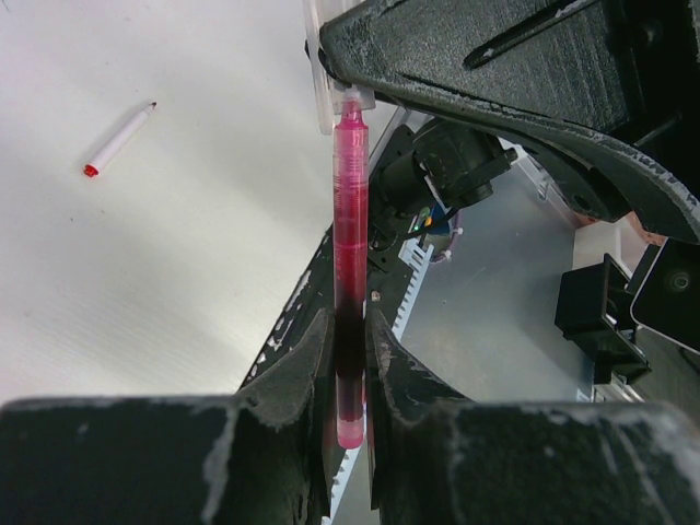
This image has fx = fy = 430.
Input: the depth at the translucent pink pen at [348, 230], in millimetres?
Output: 116 mm.
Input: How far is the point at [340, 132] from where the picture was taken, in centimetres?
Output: 10.8 cm.
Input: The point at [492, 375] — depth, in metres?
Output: 0.532 m.
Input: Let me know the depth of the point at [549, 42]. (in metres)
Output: 0.105 m.
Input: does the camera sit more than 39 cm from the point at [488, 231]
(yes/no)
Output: Yes.
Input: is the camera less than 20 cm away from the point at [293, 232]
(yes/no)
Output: No.
